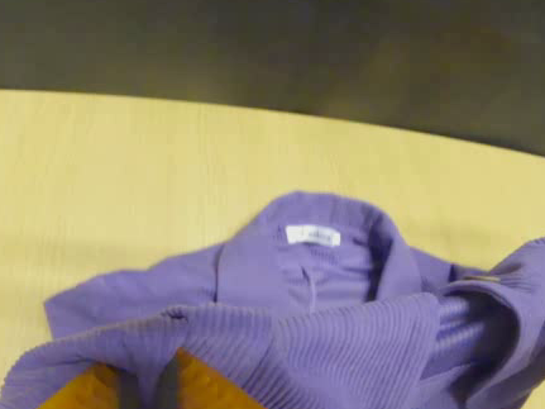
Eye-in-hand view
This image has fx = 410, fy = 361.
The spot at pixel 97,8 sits 351 millimetres from the camera.
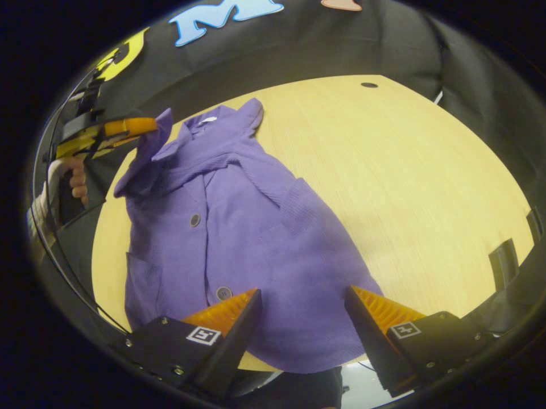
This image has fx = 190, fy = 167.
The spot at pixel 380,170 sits 222 millimetres from the camera.
